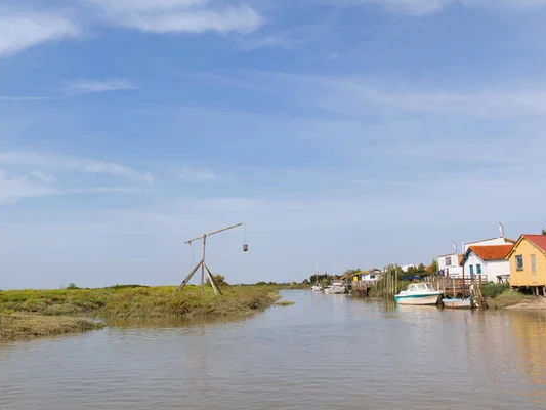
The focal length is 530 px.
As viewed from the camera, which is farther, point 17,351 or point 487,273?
point 487,273

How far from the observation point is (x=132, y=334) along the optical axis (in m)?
31.4

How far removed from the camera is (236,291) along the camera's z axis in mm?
64217

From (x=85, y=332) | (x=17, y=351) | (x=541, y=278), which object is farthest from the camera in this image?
(x=541, y=278)

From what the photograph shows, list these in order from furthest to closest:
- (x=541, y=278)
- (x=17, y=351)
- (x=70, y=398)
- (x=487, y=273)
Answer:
(x=487, y=273)
(x=541, y=278)
(x=17, y=351)
(x=70, y=398)

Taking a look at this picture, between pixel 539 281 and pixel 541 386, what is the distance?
31.9 meters

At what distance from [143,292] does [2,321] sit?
20.5 m

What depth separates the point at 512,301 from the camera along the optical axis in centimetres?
4464

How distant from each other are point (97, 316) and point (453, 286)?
3478 cm

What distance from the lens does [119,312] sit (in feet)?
145

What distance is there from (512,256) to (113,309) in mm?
36391

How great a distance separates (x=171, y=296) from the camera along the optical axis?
45227 millimetres

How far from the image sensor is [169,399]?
1564 centimetres

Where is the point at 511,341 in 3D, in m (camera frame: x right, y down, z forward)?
(10.97, 6.28, 24.35)

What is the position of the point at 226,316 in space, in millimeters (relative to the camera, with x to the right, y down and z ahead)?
(-3771, 9096, 43795)

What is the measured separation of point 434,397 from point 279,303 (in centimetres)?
5249

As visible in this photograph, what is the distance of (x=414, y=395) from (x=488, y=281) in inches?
1756

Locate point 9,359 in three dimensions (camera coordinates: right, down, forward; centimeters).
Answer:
(-1108, 649, 2269)

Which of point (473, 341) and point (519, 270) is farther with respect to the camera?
point (519, 270)

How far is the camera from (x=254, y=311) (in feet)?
167

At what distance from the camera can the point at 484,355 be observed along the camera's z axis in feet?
69.8

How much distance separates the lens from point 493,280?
56.1 m

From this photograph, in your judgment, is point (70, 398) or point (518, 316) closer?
point (70, 398)
